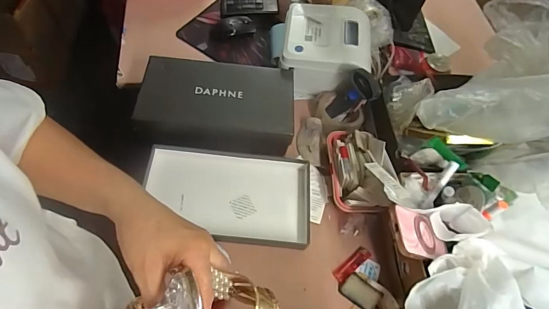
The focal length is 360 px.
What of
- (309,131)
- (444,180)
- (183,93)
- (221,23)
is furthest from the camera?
(221,23)

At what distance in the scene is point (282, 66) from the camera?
74.8 centimetres

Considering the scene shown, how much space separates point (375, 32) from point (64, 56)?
3.998 ft

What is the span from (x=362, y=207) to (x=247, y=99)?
11.43 inches

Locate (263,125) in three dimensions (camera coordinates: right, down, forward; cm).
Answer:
(-2.1, -5.4, 66.4)

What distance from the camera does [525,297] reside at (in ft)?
1.749

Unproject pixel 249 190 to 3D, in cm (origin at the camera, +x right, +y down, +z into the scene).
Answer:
(-4.8, 6.8, 69.7)

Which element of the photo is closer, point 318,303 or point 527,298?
point 527,298

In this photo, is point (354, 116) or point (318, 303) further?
point (354, 116)

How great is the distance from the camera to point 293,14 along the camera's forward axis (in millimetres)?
791

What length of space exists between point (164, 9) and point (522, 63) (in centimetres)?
79.8

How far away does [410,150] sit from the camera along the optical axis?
0.698 meters

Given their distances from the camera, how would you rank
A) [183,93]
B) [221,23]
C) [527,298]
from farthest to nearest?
[221,23]
[183,93]
[527,298]

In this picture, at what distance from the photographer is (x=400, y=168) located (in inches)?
25.27

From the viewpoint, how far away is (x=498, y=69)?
720 mm

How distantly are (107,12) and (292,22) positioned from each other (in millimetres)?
942

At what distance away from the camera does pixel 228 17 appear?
34.02 inches

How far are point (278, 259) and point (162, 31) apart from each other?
598 millimetres

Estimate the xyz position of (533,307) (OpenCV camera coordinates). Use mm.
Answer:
(346, 203, 519)

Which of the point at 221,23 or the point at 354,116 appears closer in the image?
the point at 354,116

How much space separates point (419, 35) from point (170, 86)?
0.666m

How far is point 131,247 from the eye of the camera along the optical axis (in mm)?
319

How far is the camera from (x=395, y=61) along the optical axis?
0.898m
